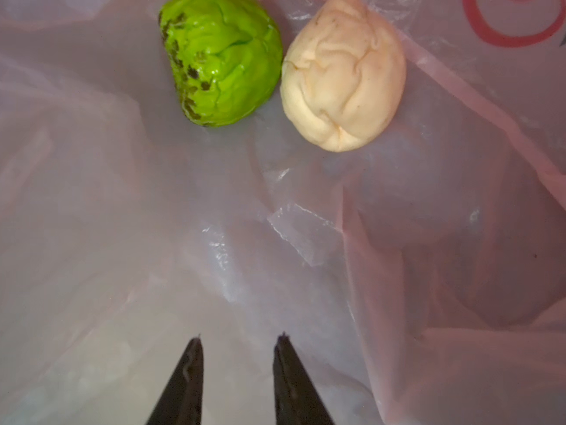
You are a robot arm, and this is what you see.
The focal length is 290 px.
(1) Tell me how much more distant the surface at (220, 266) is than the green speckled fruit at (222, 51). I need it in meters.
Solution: Approximately 0.044 meters
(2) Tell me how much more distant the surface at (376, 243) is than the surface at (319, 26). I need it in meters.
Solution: Approximately 0.042 meters
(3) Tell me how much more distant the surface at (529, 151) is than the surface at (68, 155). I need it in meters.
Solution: Approximately 0.040 meters
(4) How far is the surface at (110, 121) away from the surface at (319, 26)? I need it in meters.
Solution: Approximately 0.146 meters
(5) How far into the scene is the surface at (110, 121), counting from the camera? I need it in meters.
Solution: Approximately 0.185 meters
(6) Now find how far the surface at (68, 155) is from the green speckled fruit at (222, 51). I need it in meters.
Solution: Approximately 0.128 meters
